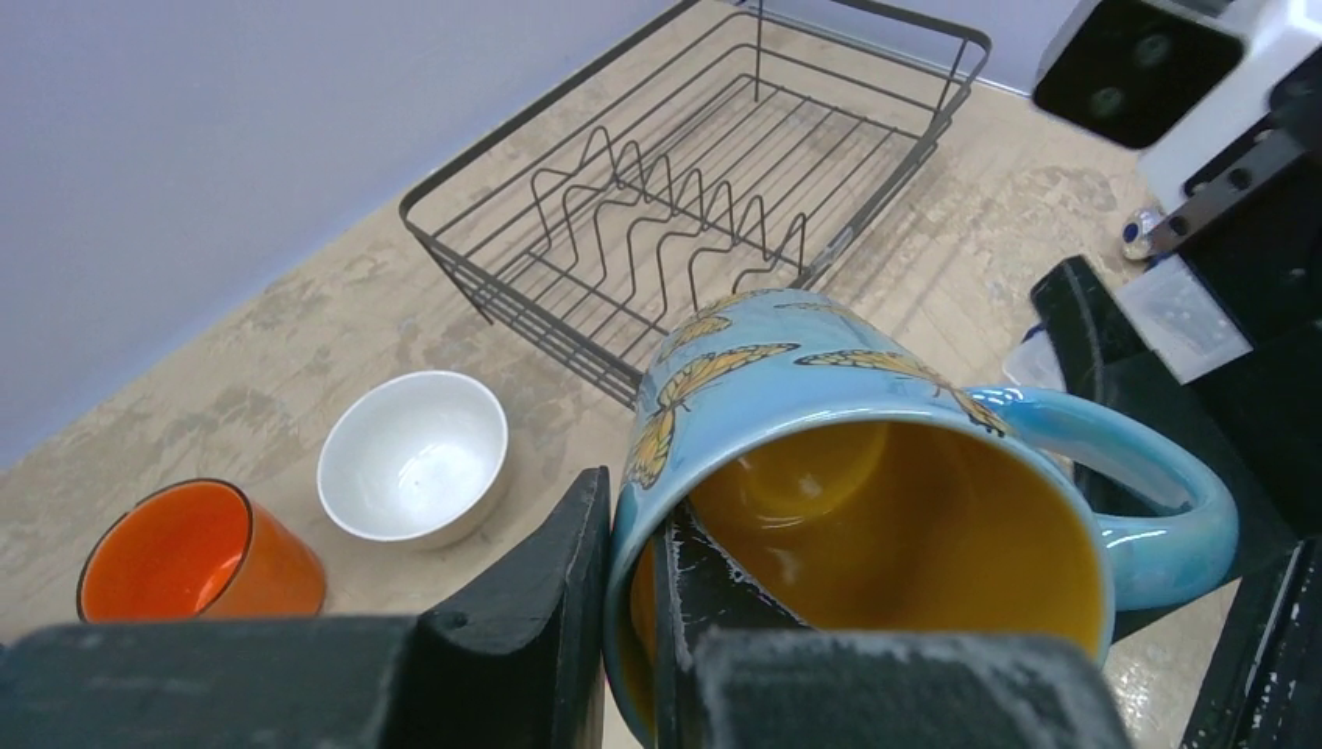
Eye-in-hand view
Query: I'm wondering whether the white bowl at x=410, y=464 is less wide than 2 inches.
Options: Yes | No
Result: No
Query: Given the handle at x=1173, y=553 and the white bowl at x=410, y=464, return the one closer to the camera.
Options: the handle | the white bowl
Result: the handle
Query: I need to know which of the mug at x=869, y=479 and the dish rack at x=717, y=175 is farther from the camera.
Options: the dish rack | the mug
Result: the dish rack
